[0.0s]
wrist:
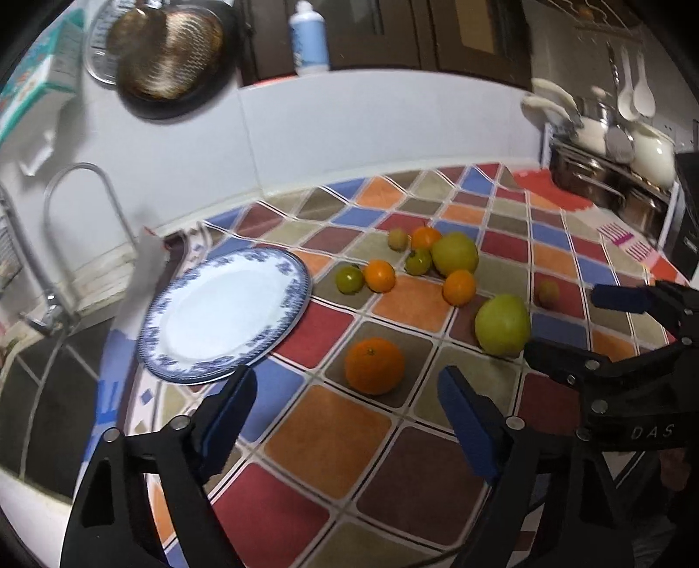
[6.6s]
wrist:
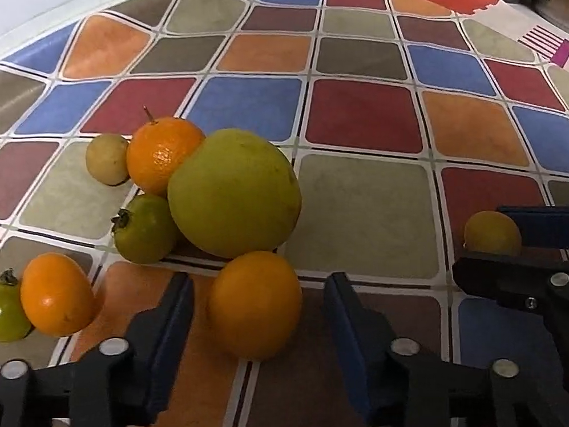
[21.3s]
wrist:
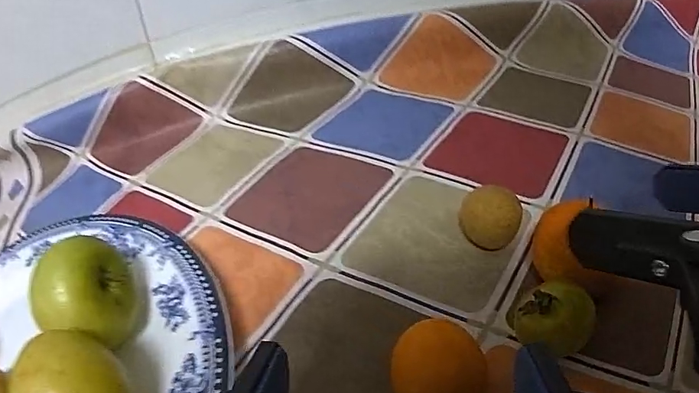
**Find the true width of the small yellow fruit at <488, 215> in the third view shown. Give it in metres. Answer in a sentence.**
My estimate is 0.027 metres.

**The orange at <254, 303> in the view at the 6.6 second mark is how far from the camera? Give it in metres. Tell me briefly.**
0.105 metres, roughly.

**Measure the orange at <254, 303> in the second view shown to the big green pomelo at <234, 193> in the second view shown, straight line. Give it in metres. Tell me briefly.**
~0.037 metres

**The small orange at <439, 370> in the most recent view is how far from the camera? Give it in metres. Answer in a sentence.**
The small orange at <439, 370> in the most recent view sits about 0.140 metres away.

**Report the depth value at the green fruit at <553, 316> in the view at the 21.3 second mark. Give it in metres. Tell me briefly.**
Looks like 0.154 metres.

